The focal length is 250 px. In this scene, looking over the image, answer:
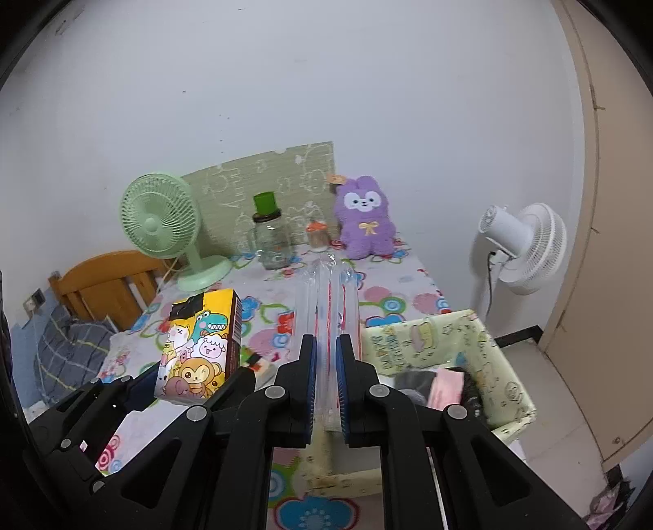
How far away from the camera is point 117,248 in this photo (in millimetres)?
717

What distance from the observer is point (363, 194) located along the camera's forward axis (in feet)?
2.002

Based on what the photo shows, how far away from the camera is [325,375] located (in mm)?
123

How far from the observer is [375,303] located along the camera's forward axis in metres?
0.456

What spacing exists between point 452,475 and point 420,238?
2.548 feet

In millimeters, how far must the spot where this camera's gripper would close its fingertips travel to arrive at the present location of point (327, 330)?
13

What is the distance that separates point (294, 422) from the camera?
69mm

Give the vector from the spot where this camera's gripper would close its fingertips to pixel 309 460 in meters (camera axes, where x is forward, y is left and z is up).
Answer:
(0.022, 0.013, -0.098)

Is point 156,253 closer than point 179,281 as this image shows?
Yes

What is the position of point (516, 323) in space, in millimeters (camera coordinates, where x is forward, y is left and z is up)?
(1014, -994, -230)

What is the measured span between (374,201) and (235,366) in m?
0.557

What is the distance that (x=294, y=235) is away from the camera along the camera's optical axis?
2.432 ft

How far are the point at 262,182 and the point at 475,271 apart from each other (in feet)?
2.614

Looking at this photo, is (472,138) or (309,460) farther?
(472,138)

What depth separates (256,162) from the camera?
627 millimetres

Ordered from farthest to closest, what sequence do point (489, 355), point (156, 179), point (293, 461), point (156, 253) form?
point (156, 253)
point (156, 179)
point (293, 461)
point (489, 355)

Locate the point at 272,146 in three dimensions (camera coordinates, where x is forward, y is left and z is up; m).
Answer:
(0.606, 0.142, 0.363)

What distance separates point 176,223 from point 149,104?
0.462 m

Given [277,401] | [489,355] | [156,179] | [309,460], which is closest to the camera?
[277,401]

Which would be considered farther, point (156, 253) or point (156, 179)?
point (156, 253)

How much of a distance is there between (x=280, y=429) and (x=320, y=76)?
2.387 ft

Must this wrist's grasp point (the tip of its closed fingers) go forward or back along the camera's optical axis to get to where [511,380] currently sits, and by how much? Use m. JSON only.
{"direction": "forward", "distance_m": 0.038}

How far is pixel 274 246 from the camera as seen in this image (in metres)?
0.601

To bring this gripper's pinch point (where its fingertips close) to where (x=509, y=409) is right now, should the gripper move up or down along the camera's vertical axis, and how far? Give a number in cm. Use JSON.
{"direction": "down", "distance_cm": 7.8}

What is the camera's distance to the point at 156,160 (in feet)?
1.923

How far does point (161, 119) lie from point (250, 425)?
0.838m

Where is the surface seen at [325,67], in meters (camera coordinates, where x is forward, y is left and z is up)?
(0.489, -0.002, 0.561)
